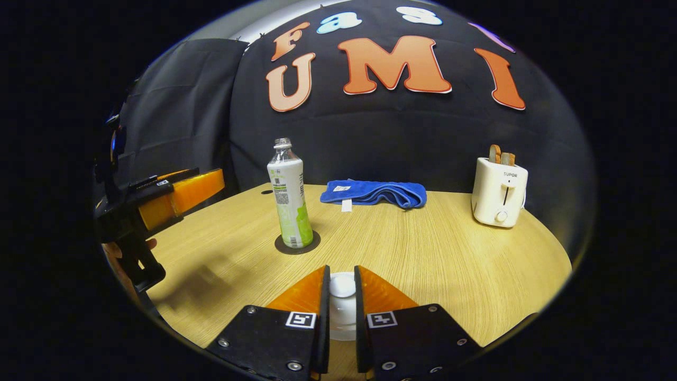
Which of the surface at [464, 255] and the surface at [479, 183] is at the front, depth-wise?
Answer:
Closer: the surface at [464, 255]
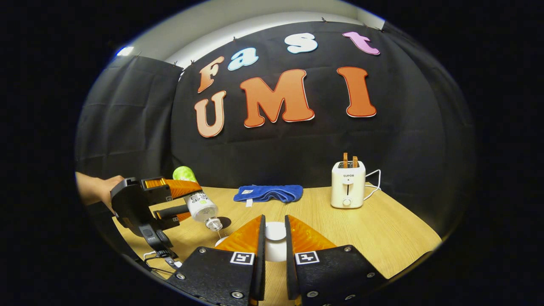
Which of the surface at [332, 72] and the surface at [191, 239] is at the front, depth-wise?
Answer:
Closer: the surface at [191, 239]
